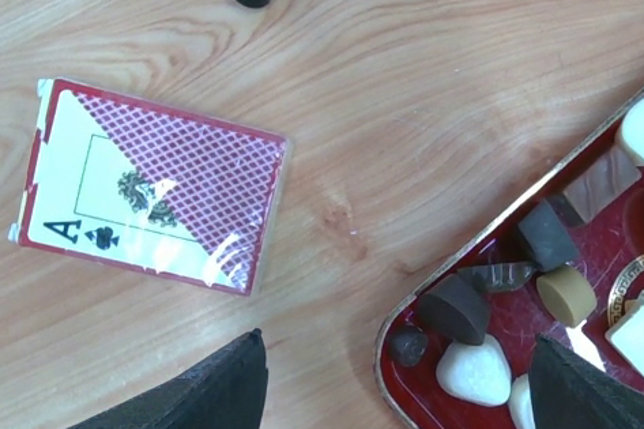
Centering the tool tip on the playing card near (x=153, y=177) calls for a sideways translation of 9.5 centimeters left.
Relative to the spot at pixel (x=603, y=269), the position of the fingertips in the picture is lower.
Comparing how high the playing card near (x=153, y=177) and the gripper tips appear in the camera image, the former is higher.
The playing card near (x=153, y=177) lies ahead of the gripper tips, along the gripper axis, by 9.0 centimeters.
